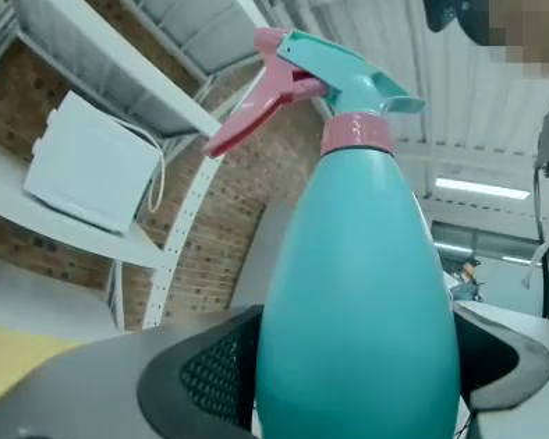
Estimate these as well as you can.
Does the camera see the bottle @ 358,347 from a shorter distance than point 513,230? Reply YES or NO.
YES

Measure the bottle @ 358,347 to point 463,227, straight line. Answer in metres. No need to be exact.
4.49

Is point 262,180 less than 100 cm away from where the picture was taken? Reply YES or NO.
NO

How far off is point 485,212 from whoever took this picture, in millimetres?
2575

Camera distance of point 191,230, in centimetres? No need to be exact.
142

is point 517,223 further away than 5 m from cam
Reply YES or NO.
NO

